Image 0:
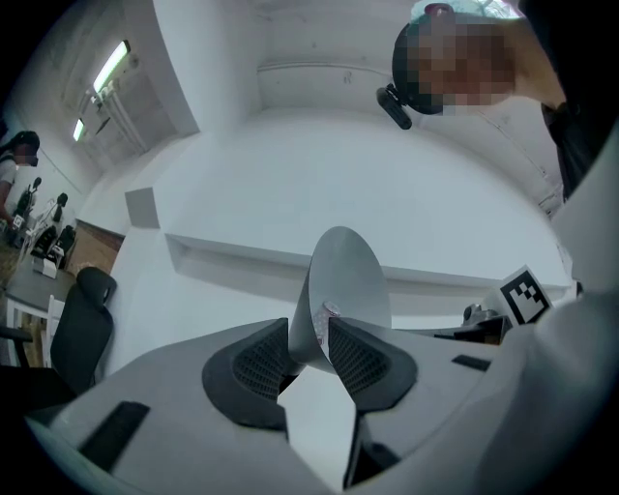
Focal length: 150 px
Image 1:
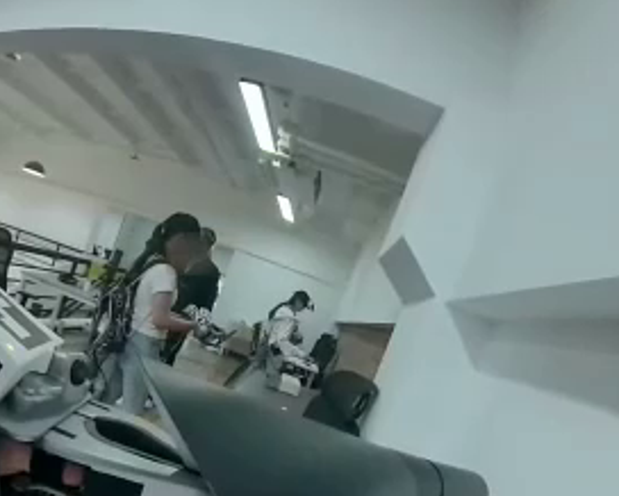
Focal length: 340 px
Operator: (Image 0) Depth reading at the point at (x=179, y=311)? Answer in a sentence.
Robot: Along the camera's viewing axis, the point at (x=179, y=311) is 52.4cm out.
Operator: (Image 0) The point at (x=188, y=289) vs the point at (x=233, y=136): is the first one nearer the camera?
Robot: yes
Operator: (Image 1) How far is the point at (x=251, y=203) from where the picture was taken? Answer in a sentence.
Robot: The photo places the point at (x=251, y=203) at a depth of 558.6cm.
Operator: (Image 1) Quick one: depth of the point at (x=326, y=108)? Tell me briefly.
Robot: The depth of the point at (x=326, y=108) is 330.5cm.
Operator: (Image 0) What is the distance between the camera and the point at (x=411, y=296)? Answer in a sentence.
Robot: Along the camera's viewing axis, the point at (x=411, y=296) is 56.2cm out.
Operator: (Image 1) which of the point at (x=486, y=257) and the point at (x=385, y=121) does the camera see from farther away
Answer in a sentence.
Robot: Of the point at (x=486, y=257) and the point at (x=385, y=121), the one with the larger depth is the point at (x=385, y=121).
